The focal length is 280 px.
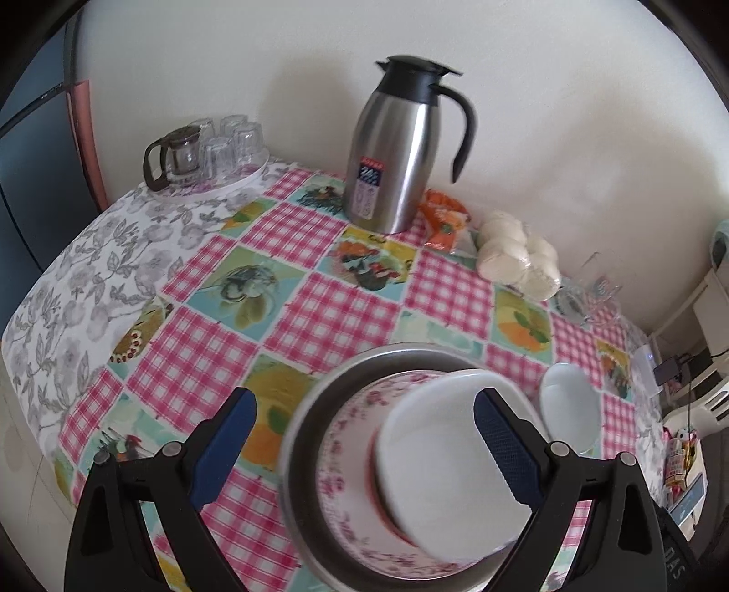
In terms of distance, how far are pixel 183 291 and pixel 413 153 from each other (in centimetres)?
35.4

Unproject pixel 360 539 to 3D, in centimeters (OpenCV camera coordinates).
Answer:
(-0.2, 16.7, 15.6)

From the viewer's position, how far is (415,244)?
0.43 meters

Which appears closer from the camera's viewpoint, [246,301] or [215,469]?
[215,469]

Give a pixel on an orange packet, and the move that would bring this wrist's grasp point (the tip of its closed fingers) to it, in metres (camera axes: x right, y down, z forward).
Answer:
(442, 219), offset (0.125, -0.182, 0.279)

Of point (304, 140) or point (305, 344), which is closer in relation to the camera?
point (305, 344)

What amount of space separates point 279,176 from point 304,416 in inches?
18.75

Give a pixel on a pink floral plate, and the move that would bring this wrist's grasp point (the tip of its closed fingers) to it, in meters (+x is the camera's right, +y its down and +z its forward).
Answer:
[351, 437], offset (-0.009, 0.065, 0.078)

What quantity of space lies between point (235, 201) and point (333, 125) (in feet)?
0.82

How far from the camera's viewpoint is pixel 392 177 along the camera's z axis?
1.165 ft

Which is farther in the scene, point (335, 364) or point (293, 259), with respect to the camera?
point (293, 259)

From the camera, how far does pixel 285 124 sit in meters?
0.49

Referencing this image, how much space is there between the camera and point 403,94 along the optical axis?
0.892ft

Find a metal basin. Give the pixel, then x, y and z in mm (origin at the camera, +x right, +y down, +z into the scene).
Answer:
(310, 410), at (-39, 73, 198)

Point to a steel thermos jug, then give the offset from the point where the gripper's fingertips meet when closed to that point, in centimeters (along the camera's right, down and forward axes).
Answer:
(397, 150), offset (4.5, -25.1, 19.6)

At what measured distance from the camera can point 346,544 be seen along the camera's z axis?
0.14 metres

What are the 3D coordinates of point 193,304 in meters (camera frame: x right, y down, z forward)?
(-0.208, -0.011, 0.299)

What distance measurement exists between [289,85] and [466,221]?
0.46m

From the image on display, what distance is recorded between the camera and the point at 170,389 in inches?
9.28

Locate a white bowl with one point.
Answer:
(438, 456)

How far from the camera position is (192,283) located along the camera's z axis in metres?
0.32

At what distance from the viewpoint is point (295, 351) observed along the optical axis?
29.2 cm
